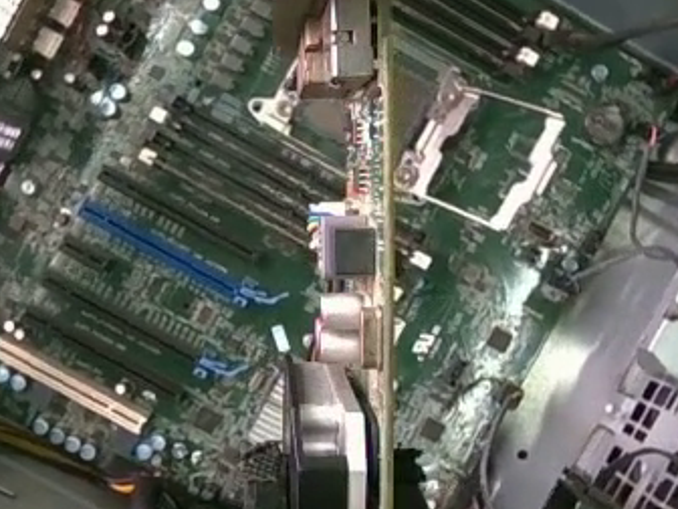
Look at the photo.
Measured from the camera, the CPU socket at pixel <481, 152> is 41.7 cm away.
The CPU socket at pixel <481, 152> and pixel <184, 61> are 16.0 cm apart.
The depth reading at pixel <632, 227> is 40.8 cm.
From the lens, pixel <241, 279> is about 40.8 cm away.
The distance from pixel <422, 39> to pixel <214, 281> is 16.4 cm.
